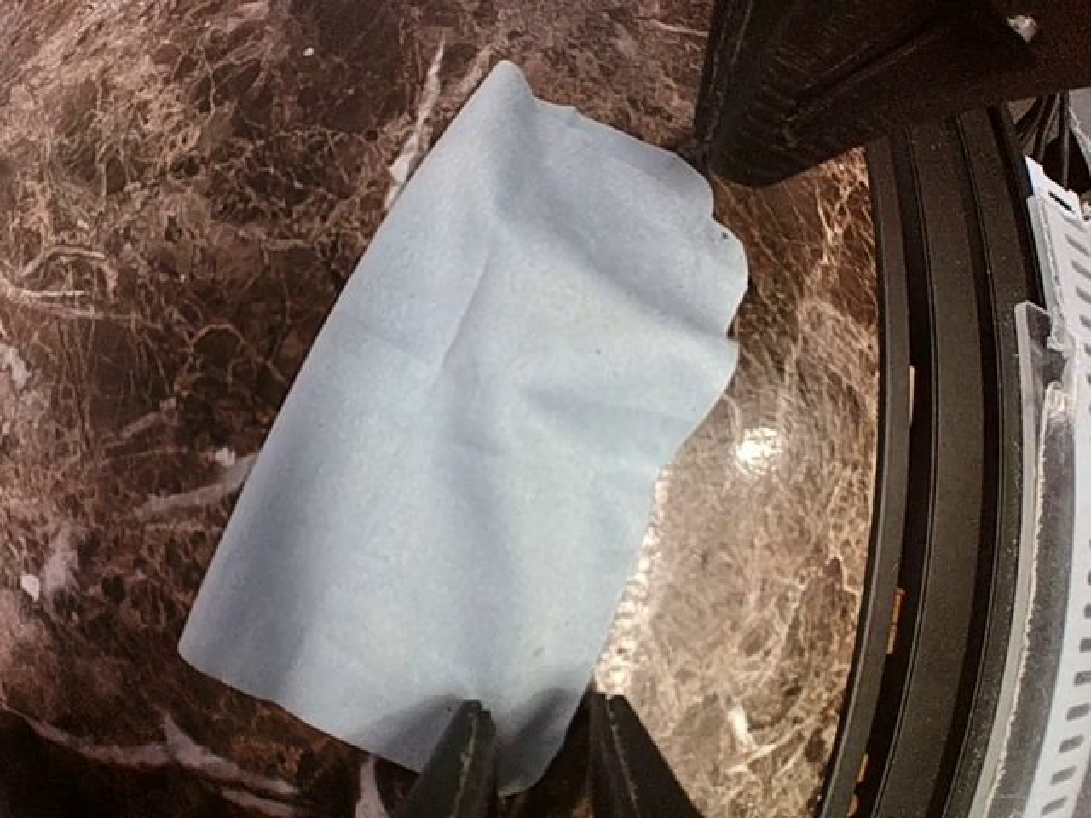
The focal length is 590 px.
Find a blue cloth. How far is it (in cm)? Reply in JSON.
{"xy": [496, 428], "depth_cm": 10.3}
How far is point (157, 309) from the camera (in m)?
0.102
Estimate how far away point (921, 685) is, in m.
0.108
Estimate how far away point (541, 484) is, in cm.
10.3
